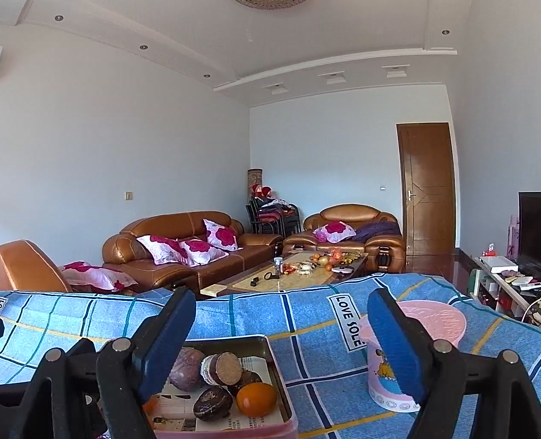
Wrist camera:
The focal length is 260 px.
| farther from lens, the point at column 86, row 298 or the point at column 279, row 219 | The point at column 279, row 219. |
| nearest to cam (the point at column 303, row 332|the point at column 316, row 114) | The point at column 303, row 332. |
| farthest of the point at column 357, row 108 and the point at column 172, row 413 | The point at column 357, row 108. |
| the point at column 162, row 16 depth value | 1.93 m. |
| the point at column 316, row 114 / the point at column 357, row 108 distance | 0.72 m. |
